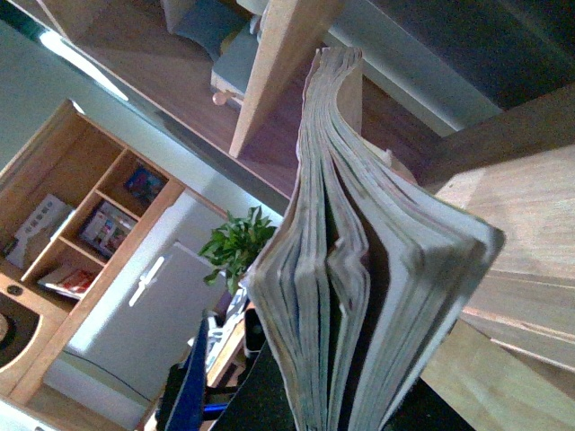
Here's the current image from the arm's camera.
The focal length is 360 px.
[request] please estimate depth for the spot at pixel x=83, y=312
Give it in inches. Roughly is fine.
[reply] 56 inches or so.
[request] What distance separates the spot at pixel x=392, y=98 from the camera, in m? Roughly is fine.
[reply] Its depth is about 0.74 meters.
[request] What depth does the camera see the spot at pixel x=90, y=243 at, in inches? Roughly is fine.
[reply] It's roughly 61 inches from the lens.
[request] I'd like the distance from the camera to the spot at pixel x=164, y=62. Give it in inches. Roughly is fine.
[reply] About 23 inches.
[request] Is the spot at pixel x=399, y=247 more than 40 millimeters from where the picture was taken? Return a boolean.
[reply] True
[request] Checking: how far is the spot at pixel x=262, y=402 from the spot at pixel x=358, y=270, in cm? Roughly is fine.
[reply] Best guess: 3 centimeters.
